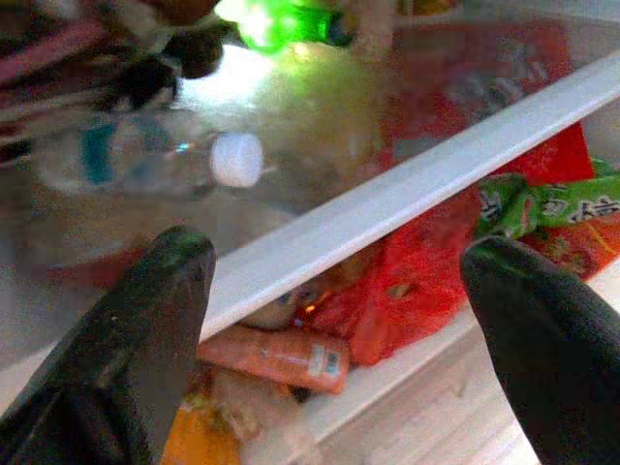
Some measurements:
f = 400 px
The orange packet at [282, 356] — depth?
In camera coordinates, the orange packet at [282, 356] has a depth of 32.2 cm.

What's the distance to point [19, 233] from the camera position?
Point [19, 233] is at a depth of 28.0 cm.

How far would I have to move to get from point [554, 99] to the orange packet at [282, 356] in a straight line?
Measured in 3D, the distance from point [554, 99] to the orange packet at [282, 356] is 27.4 cm.

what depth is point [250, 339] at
From where the picture was taken, point [250, 339] is about 32.4 cm away.

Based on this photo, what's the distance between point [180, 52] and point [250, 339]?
Measured point to point, point [180, 52] and point [250, 339] are 27.5 cm apart.

